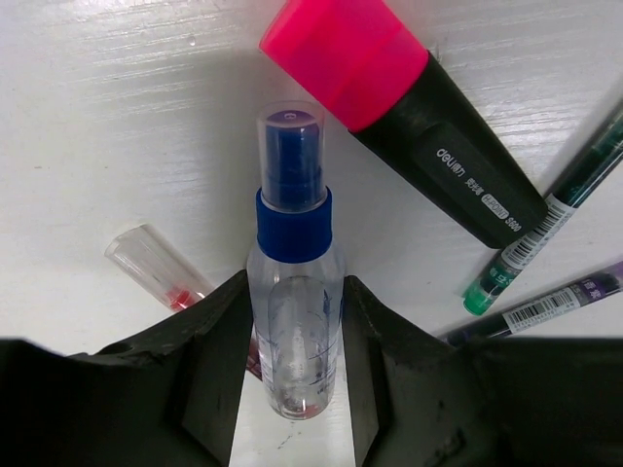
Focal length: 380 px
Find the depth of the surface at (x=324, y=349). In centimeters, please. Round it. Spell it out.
Fourteen centimetres

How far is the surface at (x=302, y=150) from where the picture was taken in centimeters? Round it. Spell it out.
Ten centimetres

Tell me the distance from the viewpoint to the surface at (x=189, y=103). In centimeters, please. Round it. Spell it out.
Eleven centimetres

